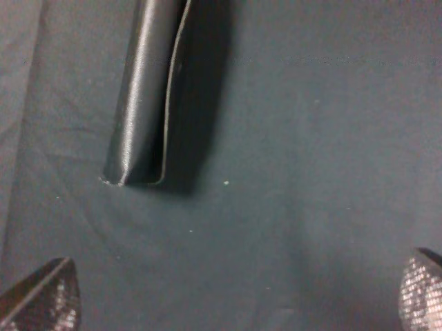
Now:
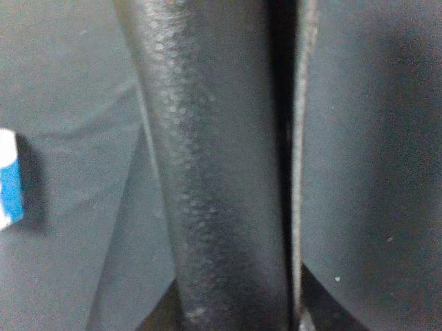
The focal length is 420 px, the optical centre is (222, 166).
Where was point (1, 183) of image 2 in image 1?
out of view
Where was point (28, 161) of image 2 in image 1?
out of view
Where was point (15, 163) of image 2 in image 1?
out of view
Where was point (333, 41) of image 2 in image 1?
out of view
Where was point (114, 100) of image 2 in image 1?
out of view
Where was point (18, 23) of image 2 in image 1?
out of view
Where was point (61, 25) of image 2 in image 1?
out of view
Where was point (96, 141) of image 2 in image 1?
out of view
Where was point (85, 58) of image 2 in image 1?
out of view
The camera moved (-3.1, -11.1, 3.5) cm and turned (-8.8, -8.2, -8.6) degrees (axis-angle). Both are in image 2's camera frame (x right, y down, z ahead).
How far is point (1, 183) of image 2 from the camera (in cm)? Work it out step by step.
In image 1: out of view, so can't triangulate
Estimated depth ≈ 28.2 cm
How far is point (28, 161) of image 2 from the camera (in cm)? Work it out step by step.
In image 1: out of view, so can't triangulate
Estimated depth ≈ 30.7 cm
